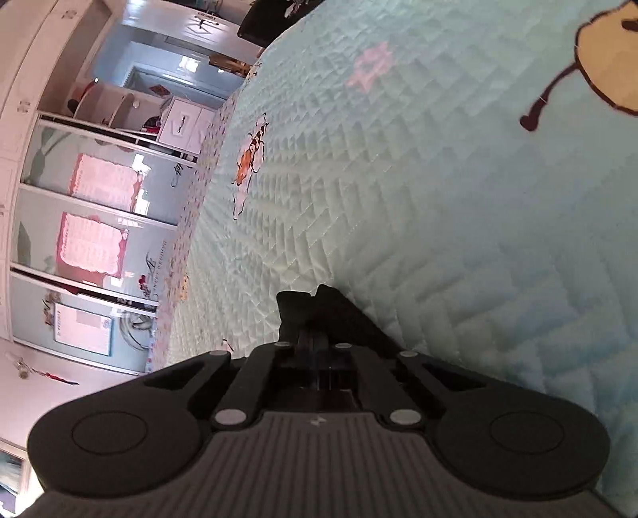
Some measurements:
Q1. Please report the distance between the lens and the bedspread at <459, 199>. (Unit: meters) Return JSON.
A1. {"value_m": 0.099}

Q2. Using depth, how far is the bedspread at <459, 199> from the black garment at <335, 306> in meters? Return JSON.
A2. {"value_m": 0.076}

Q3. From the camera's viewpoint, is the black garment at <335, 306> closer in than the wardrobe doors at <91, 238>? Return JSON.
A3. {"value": true}

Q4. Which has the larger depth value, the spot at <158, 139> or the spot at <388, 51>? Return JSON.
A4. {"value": "spot at <158, 139>"}

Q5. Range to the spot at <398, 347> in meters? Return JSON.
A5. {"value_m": 0.112}

